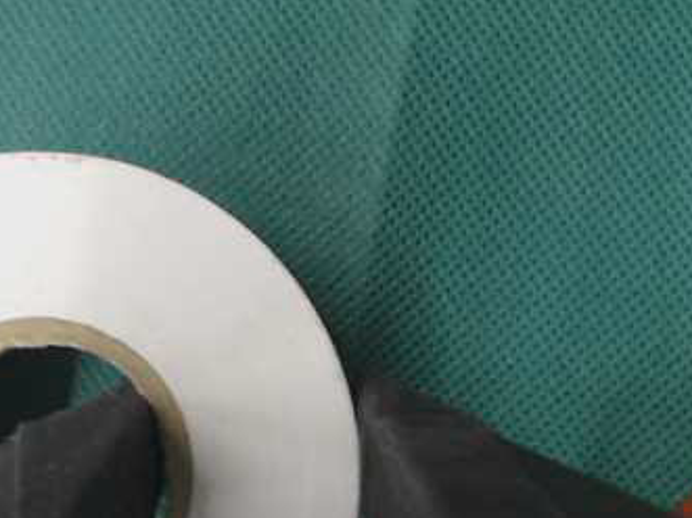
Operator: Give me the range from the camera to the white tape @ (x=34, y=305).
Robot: About 155 mm.
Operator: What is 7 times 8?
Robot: 7 times 8 is 56.
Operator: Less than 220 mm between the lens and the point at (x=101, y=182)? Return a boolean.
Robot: True
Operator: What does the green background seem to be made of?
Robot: Textured non-woven fabric
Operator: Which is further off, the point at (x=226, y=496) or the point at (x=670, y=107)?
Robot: The point at (x=670, y=107).
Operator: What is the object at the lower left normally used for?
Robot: It is normally used for sticking, sealing or binding things together.
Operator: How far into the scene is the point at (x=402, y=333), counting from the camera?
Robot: About 180 mm.
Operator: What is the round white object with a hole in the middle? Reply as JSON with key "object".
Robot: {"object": "roll of tape"}
